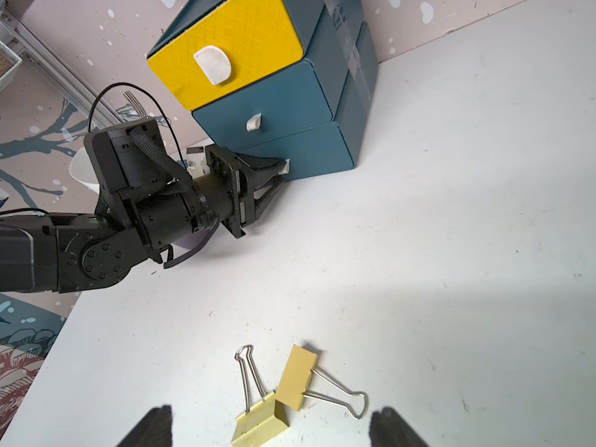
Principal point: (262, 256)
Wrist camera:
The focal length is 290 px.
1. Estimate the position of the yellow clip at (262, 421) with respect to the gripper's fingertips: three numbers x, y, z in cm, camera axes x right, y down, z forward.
[-0.5, 9.1, 17.2]
